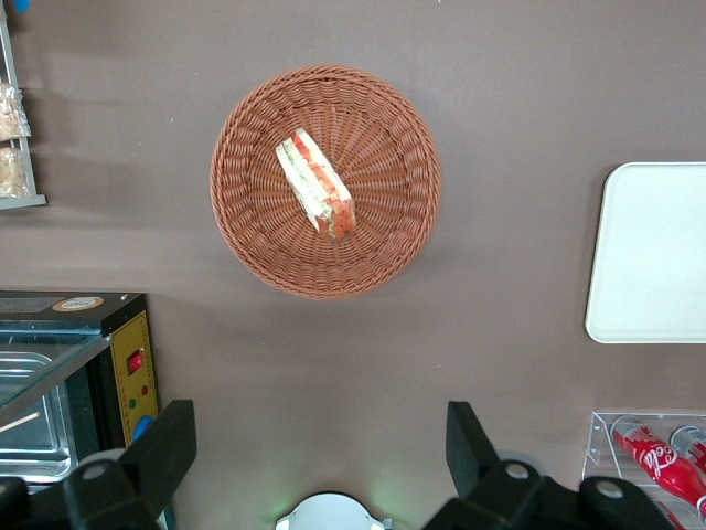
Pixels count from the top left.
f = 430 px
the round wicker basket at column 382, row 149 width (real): 0.290 m
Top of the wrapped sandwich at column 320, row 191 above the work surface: 0.135 m
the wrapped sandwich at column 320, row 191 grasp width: 0.051 m
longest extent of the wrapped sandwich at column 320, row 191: 0.145 m
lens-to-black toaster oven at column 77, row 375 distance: 0.527 m
